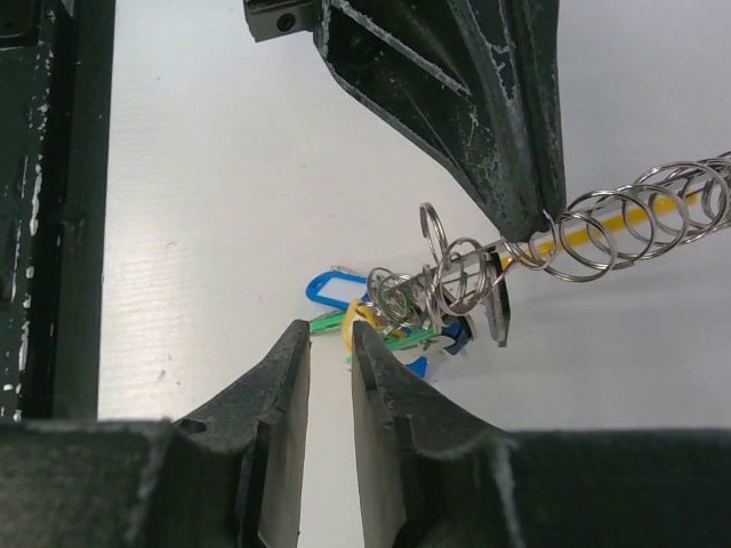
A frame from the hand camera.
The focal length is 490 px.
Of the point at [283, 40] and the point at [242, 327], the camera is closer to the point at [242, 327].
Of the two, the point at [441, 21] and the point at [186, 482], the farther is the point at [441, 21].
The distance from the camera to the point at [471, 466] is 3.6 centimeters.
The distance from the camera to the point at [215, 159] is 30.0 centimeters.
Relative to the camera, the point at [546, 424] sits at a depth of 26.1 centimeters.
